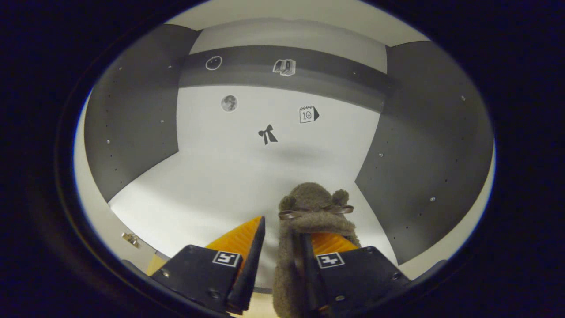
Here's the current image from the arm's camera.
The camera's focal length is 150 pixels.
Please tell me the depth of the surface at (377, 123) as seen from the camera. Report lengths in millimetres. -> 257 millimetres
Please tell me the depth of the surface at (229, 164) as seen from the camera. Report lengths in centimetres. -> 32.8 centimetres
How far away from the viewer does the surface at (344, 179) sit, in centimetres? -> 33.7 centimetres
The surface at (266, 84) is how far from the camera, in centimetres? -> 24.6 centimetres
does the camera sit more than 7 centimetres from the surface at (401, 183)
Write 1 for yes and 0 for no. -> 1
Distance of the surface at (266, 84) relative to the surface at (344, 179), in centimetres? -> 31.5 centimetres
